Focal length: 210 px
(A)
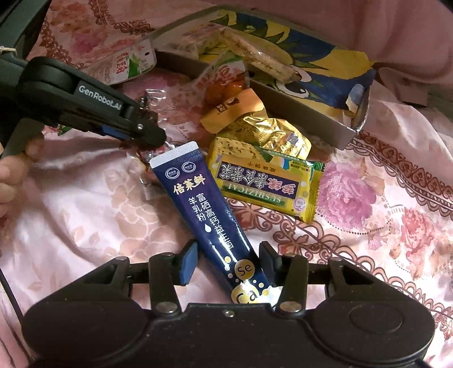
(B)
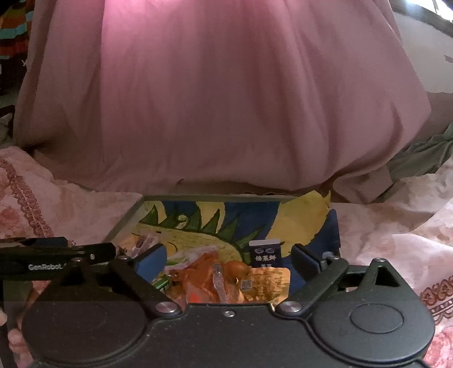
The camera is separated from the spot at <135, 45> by 430 millimetres.
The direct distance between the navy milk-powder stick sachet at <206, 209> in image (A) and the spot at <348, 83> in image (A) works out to 323 millimetres.
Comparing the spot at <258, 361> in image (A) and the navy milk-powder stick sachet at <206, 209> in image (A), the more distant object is the navy milk-powder stick sachet at <206, 209> in image (A).
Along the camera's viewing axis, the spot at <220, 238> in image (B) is 334 millimetres out.
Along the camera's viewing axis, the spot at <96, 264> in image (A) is 141 millimetres out.
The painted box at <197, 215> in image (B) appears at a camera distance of 384 millimetres.
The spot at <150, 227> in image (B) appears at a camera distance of 380 millimetres.
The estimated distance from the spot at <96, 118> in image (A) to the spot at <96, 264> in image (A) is 113 millimetres.
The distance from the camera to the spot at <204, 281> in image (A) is 155 millimetres.
